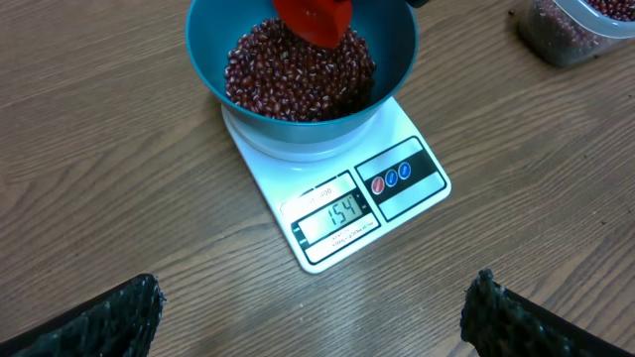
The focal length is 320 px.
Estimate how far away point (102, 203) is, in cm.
27.8
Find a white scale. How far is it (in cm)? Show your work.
Position in the image: (347, 184)
Edge pixels: (263, 194), (406, 116)
Size in the image = √((406 - 263)² + (194 - 116)²) = 163 px
Real size ≈ 15.0 cm
Depth = focal length · real size / size in the image = 320 · 15.0 / 163 = 29.4 cm
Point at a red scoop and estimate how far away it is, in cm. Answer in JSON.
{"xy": [316, 19], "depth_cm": 24.6}
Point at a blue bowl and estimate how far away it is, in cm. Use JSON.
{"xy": [221, 20], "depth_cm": 25.8}
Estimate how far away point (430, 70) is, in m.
0.35
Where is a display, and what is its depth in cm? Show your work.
Position in the image: (342, 211)
Edge pixels: (304, 234), (356, 203)
Size in the image = √((356 - 304)² + (234 - 203)²) = 61 px
Real size ≈ 5.1 cm
Depth = focal length · real size / size in the image = 320 · 5.1 / 61 = 26.8 cm
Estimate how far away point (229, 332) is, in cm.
24.8
